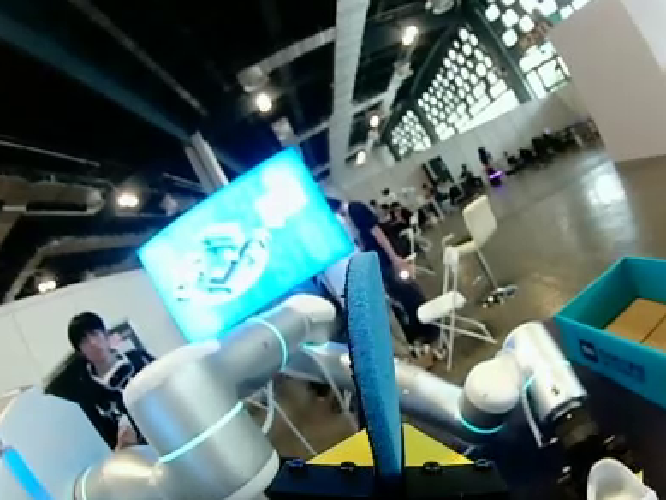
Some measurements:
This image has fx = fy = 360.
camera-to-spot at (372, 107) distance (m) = 7.21
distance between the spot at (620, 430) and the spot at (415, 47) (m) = 7.68
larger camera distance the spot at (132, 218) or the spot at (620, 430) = spot at (132, 218)
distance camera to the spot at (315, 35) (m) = 5.16
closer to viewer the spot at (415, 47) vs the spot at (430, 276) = spot at (430, 276)
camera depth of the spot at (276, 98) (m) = 6.28
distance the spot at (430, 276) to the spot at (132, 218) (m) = 4.94
